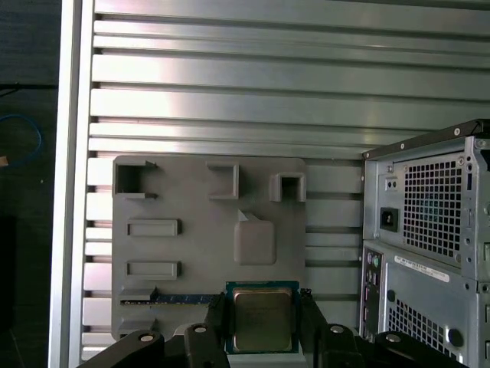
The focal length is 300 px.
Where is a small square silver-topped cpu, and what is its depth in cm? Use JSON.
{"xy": [264, 323], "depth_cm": 14.7}
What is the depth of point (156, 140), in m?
0.349
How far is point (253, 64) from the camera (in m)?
0.355
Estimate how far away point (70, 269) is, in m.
0.345
